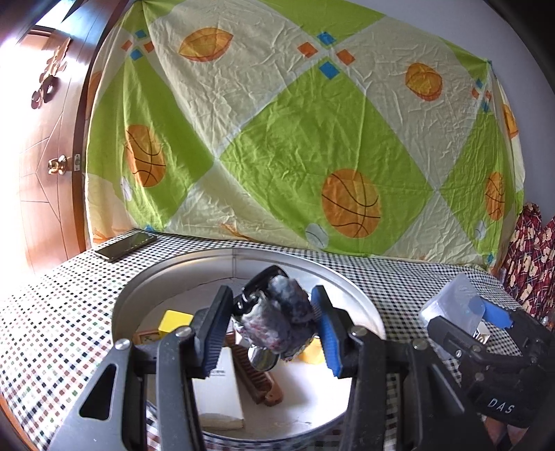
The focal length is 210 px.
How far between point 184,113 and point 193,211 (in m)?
0.246

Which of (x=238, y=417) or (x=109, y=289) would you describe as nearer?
(x=238, y=417)

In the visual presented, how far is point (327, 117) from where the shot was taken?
0.394 m

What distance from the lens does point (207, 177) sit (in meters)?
0.472

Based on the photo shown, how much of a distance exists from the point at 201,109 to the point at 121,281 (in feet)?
1.295

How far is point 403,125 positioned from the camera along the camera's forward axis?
0.380 metres

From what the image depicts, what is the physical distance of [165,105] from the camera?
1.331 ft

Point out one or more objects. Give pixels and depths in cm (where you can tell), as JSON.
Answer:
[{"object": "white box", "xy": [218, 392], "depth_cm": 12.7}, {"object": "wrinkled sheet", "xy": [295, 138], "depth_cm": 41.5}, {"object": "round metal pan", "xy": [173, 277], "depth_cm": 27.1}, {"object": "dark phone", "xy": [127, 245], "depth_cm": 40.7}, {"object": "brown wooden door", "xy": [45, 146]}, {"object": "brown comb", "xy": [256, 378], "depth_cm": 15.8}]

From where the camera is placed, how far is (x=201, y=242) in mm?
506

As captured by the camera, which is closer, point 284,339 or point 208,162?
point 284,339

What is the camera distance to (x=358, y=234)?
487 millimetres

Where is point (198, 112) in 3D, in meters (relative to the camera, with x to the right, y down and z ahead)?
(-0.166, -0.286, 0.407)

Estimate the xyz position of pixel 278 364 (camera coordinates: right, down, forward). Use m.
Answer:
(0.008, 0.131, 0.192)

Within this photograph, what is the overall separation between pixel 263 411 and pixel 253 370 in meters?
0.042

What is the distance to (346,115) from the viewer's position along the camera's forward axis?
38.8 cm

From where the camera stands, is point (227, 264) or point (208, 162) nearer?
point (227, 264)

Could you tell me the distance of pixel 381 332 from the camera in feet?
0.532

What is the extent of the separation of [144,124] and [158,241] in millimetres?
305
